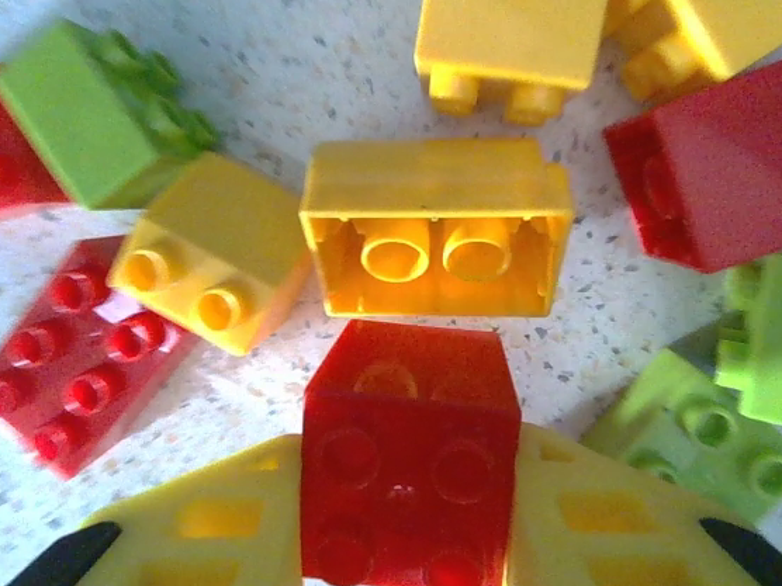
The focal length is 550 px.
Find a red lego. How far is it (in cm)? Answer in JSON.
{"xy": [730, 172], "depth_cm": 9.6}
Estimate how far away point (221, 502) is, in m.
0.069
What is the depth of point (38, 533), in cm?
15.1
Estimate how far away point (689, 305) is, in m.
0.129
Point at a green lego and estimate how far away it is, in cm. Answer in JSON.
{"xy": [93, 104], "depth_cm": 10.3}
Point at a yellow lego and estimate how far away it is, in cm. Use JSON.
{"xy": [215, 259], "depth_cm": 10.8}
